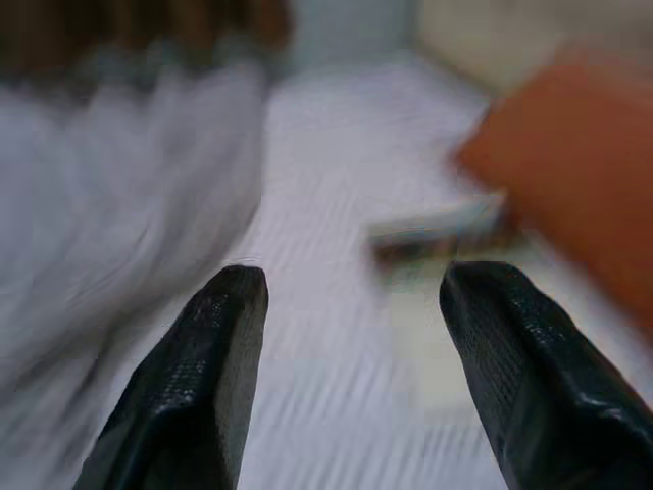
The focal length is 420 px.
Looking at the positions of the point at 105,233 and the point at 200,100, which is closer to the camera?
the point at 105,233

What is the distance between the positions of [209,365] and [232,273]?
3.2cm

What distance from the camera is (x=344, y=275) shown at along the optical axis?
19.28 inches

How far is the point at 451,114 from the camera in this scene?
80.1cm

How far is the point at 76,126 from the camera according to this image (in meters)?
0.820

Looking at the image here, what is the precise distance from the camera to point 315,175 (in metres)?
0.668

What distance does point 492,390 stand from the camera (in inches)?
3.02

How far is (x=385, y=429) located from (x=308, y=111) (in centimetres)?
66.6

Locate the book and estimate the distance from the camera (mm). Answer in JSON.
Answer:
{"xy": [439, 230], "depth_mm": 536}

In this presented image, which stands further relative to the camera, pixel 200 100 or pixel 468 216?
pixel 200 100

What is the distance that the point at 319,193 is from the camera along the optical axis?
0.626m

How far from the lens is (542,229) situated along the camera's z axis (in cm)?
48.9

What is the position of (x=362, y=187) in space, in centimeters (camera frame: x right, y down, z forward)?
(5.0, -8.7, 62.9)

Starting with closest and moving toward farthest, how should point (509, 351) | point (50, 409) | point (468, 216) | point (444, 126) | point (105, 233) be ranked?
point (509, 351)
point (50, 409)
point (105, 233)
point (468, 216)
point (444, 126)

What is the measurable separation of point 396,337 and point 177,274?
0.826 feet

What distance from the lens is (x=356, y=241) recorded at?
1.751ft

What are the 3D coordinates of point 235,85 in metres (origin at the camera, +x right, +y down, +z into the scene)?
(-0.202, -0.341, 0.883)

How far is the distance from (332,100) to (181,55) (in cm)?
34.7
